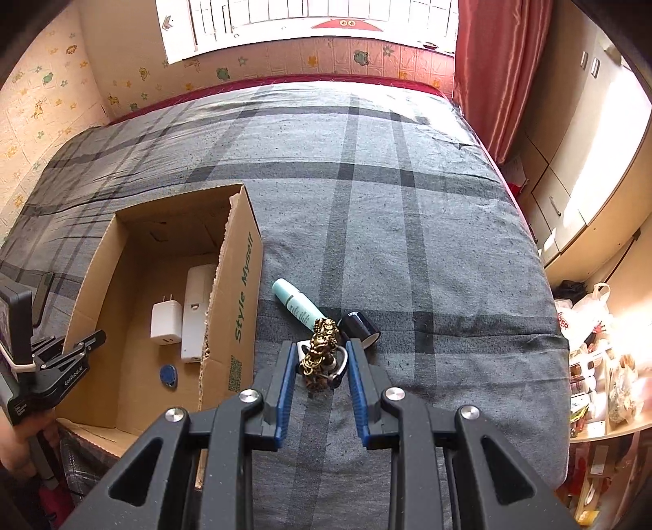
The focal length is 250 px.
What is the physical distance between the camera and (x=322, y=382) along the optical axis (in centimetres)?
11.3

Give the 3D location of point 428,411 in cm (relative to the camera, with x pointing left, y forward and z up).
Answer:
(-3.5, 6.9, -4.2)

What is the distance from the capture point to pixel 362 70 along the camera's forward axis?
868mm

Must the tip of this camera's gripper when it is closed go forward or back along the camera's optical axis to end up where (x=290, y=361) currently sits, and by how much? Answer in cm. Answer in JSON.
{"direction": "back", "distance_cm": 2.5}

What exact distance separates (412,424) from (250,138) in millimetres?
638

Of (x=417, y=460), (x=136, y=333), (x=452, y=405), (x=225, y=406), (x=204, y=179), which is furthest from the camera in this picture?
(x=204, y=179)

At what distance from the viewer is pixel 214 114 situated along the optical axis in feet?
2.026

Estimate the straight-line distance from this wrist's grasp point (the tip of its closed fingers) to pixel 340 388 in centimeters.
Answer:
14.8

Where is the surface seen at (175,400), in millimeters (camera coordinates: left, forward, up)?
(180, 246, -145)

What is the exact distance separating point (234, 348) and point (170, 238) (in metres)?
0.221

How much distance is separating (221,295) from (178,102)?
1295 mm

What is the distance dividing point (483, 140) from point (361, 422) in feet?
4.231

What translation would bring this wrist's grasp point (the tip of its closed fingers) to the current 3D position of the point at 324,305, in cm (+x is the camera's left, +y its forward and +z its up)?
(-0.3, 17.6, 0.8)

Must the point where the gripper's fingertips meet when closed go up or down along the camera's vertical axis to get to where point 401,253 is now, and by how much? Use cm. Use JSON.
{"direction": "up", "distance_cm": 7.8}

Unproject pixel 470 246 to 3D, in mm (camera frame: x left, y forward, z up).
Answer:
(-231, 340, 57)

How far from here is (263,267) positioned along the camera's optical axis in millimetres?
334

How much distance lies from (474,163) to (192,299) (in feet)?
2.005

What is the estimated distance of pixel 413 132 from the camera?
52.4cm

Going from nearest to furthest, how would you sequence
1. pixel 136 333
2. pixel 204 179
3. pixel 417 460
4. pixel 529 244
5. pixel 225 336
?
pixel 417 460
pixel 225 336
pixel 136 333
pixel 529 244
pixel 204 179

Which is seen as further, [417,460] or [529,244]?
[529,244]

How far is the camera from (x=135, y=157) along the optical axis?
557 millimetres

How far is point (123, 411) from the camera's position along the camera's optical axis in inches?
9.05

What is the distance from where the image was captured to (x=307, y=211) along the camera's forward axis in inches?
15.19

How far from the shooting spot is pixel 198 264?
0.342 metres

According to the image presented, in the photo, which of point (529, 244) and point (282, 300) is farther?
point (529, 244)

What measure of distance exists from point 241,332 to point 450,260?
0.965 feet

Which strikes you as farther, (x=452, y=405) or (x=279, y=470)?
(x=452, y=405)
